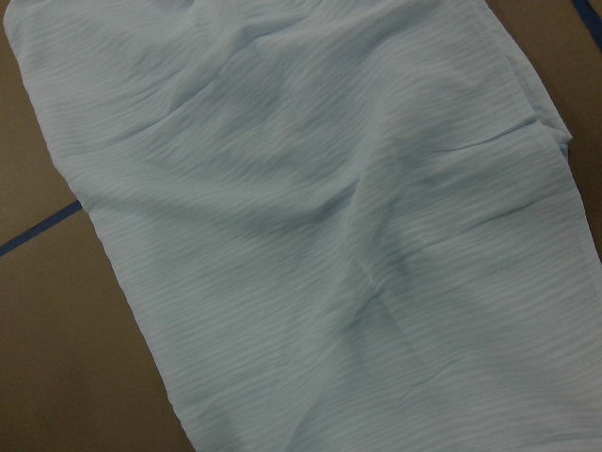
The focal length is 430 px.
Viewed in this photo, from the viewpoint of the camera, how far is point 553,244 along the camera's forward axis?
0.955 ft

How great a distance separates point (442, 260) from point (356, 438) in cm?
14.4

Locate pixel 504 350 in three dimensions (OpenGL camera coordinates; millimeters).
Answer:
(137, -85, -293)

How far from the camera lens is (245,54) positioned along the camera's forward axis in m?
0.356

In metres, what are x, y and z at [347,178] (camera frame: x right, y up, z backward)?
(0.034, 0.035, -0.329)

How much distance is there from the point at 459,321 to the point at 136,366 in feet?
0.899

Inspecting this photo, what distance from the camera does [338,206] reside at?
1.083 feet

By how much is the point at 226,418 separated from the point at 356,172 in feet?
0.713

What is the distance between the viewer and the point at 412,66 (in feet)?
1.043

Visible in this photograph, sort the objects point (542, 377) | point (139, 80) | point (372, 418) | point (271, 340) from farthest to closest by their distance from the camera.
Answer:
point (139, 80), point (271, 340), point (372, 418), point (542, 377)

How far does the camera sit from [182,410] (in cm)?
35.5

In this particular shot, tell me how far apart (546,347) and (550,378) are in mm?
19

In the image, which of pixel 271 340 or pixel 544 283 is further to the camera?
pixel 271 340

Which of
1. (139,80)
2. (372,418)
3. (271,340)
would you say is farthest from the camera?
(139,80)

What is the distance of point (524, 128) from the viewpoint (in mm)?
294

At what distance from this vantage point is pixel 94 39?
39.4cm

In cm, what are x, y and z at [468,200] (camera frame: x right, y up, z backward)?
(11.6, 1.7, -30.4)

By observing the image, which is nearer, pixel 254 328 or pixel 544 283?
pixel 544 283

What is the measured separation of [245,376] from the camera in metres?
0.340

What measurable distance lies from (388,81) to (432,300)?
0.164 meters

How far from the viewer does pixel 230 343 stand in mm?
347

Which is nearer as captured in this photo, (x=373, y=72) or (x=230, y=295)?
(x=373, y=72)

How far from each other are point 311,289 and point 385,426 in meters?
0.110
